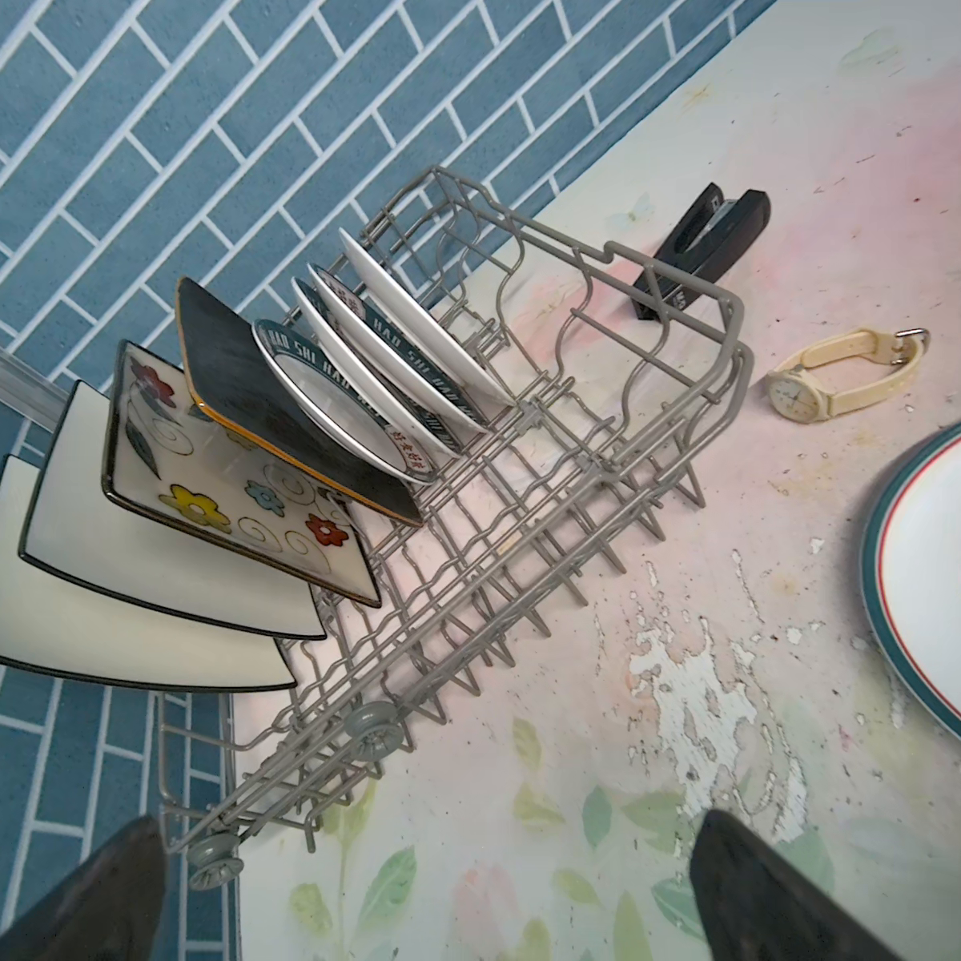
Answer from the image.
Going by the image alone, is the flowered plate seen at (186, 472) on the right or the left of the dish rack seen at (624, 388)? left
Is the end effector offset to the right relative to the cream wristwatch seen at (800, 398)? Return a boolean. False
